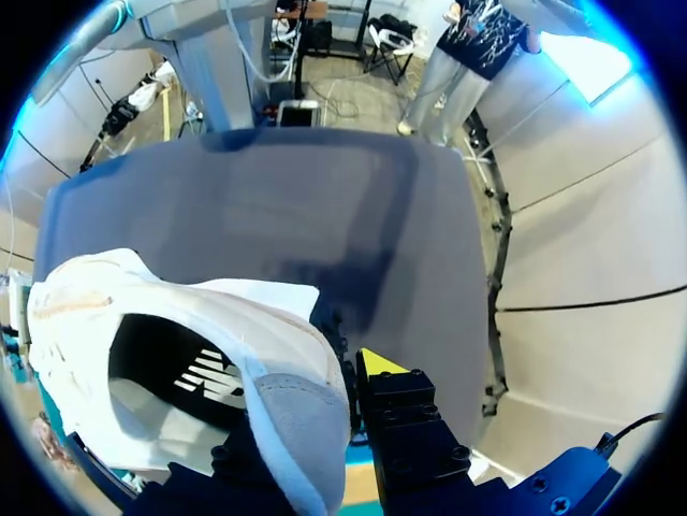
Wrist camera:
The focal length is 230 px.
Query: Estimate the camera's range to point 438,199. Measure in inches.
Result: Looking through the camera, point 438,199 is about 19.3in away.
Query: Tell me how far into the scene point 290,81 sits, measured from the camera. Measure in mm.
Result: The distance from the camera to point 290,81 is 1356mm.
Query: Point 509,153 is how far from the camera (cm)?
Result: The estimated depth of point 509,153 from the camera is 131.4cm.
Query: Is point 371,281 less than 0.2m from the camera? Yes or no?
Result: No.
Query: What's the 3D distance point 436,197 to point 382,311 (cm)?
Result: As the crow flies, point 436,197 to point 382,311 is 29.6cm.
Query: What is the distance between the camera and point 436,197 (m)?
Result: From the viewpoint of this photo, point 436,197 is 0.490m away.
